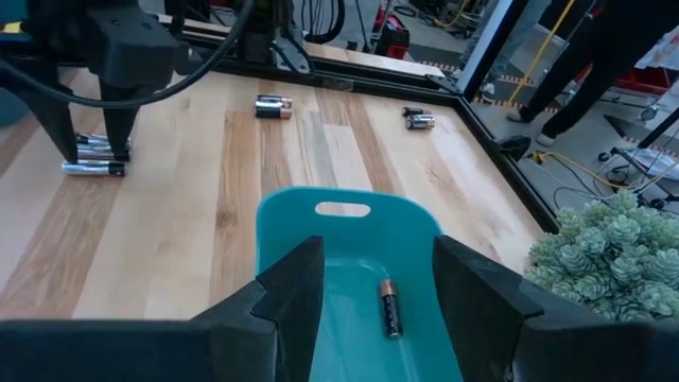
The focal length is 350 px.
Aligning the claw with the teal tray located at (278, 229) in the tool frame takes 6.3 centimeters to the left and 6.9 centimeters down.
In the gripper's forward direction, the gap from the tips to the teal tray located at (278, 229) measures 15.2 centimeters.
